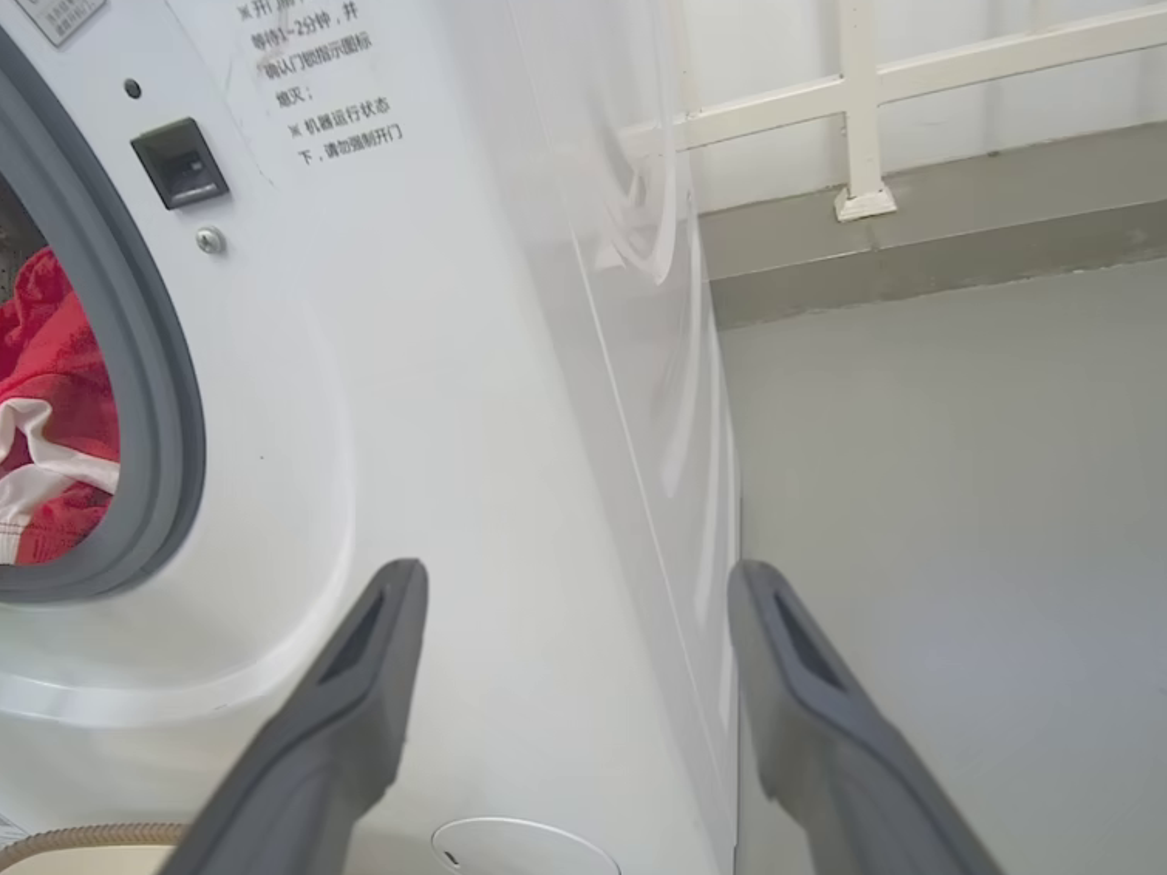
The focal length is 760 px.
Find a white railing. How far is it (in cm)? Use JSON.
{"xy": [855, 76], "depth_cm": 77.5}
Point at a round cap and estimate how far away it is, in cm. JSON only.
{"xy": [527, 857], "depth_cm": 38.7}
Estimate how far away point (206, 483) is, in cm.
28.1
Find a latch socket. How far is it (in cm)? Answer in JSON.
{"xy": [180, 161], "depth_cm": 20.2}
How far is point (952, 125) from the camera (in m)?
0.861
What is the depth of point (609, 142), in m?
0.282
